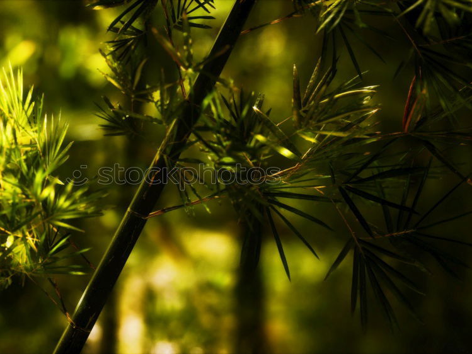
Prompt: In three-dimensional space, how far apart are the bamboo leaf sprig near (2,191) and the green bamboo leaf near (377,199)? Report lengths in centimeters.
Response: 59.1cm

